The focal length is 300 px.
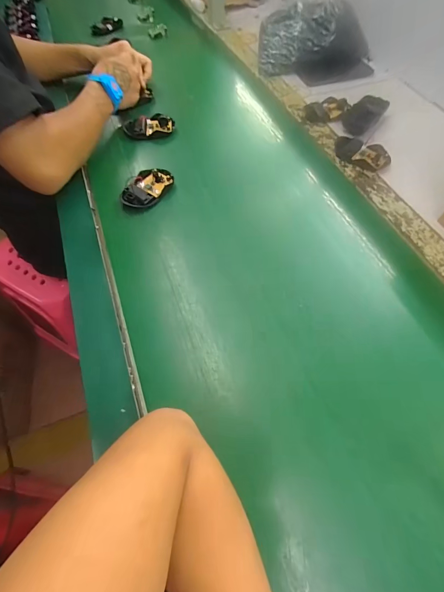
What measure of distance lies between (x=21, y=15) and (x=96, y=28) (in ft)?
0.937

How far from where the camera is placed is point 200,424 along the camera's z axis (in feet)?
1.861

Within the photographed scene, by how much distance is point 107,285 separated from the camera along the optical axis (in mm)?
401

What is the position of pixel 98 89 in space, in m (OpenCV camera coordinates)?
(-0.221, -0.372, 0.541)

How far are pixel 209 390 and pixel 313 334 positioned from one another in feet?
0.759

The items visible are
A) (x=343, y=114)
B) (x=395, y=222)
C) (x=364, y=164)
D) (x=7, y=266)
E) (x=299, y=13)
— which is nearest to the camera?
(x=395, y=222)

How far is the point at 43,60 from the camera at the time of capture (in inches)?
23.61

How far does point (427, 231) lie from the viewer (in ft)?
1.433

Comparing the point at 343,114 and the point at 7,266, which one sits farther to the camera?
the point at 7,266

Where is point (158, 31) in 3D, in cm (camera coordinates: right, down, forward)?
(-17.5, -72.7, 82.6)

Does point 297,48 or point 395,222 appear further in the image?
point 297,48

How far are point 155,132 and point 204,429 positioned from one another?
57.4 centimetres

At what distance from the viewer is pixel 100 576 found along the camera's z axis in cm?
14.4

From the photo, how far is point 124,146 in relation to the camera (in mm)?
569

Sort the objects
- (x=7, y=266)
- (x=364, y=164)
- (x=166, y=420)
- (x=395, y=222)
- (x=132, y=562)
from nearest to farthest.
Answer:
(x=132, y=562)
(x=166, y=420)
(x=395, y=222)
(x=364, y=164)
(x=7, y=266)

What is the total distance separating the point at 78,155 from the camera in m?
0.480

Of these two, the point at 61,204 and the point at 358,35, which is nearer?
the point at 61,204

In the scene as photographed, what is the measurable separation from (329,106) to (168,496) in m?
0.689

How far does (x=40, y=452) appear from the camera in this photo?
0.994 metres

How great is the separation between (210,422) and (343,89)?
30.03 inches

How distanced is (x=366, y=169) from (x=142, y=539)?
569 mm

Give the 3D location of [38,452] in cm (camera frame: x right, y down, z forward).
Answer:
(-60.4, 51.5, 98.9)

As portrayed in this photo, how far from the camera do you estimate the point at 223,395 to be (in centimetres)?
59.4
